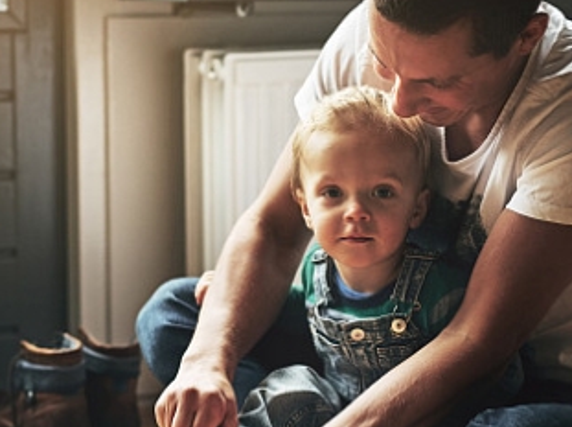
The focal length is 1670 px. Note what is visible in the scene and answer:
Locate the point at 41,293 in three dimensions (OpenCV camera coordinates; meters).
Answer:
(-0.43, 0.14, 2.90)

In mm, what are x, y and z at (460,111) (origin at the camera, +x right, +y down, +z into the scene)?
(202, -118, 1931)

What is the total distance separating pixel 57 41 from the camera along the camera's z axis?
2860mm

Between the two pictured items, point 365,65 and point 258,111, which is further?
point 258,111

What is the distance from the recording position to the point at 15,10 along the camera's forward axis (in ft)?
9.23

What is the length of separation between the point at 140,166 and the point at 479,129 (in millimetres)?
975

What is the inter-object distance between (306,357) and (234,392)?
178 mm

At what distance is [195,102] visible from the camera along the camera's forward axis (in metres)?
2.86

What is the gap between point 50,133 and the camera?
9.42ft

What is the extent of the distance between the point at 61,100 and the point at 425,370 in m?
1.20

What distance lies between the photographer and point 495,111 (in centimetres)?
203

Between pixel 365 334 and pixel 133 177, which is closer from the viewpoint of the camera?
pixel 365 334

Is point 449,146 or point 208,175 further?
point 208,175

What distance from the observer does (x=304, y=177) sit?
2030mm

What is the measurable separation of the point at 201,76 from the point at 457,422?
104 centimetres

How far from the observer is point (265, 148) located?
9.23ft

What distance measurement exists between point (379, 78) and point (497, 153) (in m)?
0.21

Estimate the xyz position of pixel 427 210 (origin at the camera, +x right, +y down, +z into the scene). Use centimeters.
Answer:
(17, 0, 204)

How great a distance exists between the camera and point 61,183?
2.90 metres

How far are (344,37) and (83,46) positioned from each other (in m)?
0.75

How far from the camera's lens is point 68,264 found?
2.91 m
